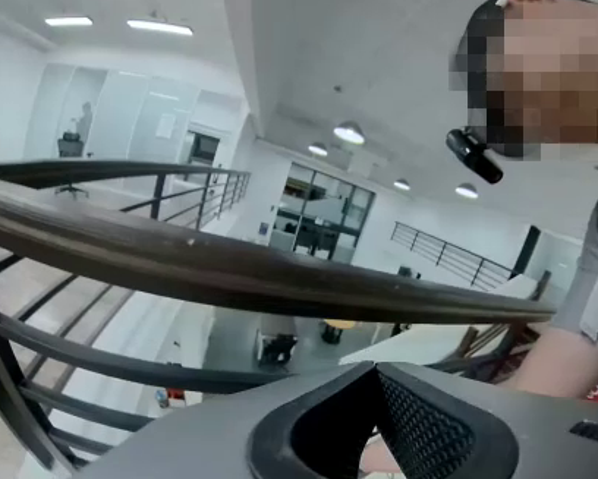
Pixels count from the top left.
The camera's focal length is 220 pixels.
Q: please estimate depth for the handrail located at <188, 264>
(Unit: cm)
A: ~29 centimetres.
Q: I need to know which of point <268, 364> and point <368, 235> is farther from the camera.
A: Point <368, 235>.
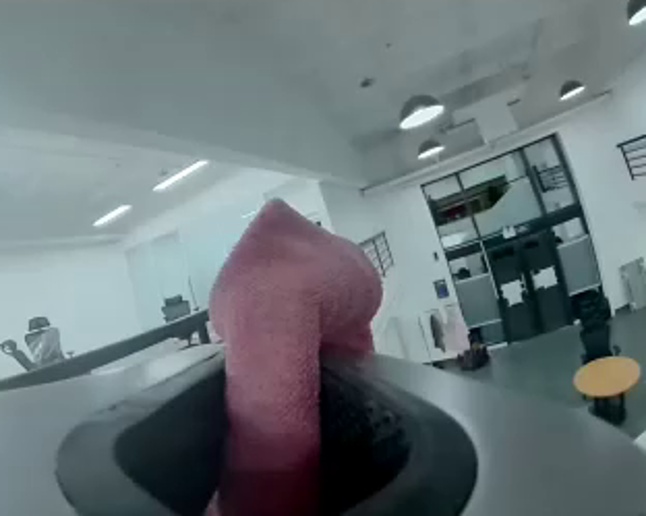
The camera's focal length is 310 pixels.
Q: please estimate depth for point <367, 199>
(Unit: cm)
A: ~825 centimetres.
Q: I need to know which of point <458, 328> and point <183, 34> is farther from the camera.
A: Point <458, 328>.
